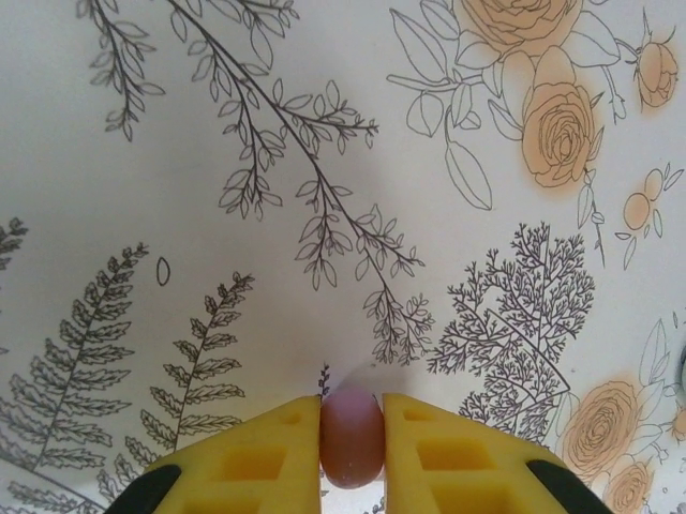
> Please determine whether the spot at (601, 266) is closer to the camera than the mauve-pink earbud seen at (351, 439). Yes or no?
no
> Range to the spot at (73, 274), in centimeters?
around 7 centimeters
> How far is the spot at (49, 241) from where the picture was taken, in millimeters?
around 68 millimeters
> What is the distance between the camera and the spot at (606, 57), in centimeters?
around 11 centimeters
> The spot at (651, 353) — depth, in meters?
around 0.15 meters
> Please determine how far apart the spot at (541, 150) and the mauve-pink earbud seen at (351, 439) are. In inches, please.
around 3 inches
